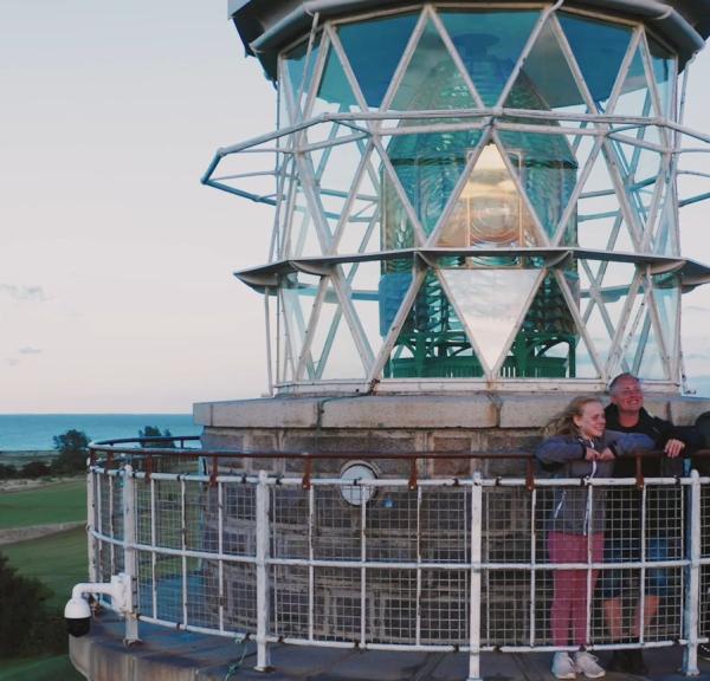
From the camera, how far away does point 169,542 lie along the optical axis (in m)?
12.5

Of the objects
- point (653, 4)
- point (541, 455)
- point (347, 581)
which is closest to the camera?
point (541, 455)

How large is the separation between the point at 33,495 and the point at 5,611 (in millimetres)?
24692

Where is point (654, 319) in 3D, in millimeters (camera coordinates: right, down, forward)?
(2714, -187, 9219)

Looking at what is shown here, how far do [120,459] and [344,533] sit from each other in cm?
255

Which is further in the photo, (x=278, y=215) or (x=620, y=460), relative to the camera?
(x=278, y=215)

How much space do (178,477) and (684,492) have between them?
3510 mm

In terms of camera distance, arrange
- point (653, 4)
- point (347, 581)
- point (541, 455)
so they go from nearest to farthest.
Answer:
point (541, 455)
point (347, 581)
point (653, 4)

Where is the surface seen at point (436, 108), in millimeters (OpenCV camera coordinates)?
(707, -2027, 8883)

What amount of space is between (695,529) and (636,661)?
3.09 feet

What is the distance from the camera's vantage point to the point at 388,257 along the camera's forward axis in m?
8.72

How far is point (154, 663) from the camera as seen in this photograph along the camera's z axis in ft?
22.0

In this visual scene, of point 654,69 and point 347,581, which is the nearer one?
point 347,581

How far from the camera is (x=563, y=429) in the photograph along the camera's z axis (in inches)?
258

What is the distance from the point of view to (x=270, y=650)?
6.89 m

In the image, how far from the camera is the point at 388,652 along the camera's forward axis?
7027 mm

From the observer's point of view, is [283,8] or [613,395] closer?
[613,395]

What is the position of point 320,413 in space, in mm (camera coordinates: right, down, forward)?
(-275, 573, 8016)

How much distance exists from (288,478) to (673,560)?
2.41 meters

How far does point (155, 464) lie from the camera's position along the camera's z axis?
10.2 metres

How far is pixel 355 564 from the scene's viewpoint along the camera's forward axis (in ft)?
20.0

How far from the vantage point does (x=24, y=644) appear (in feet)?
51.0

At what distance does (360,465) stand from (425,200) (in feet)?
8.20
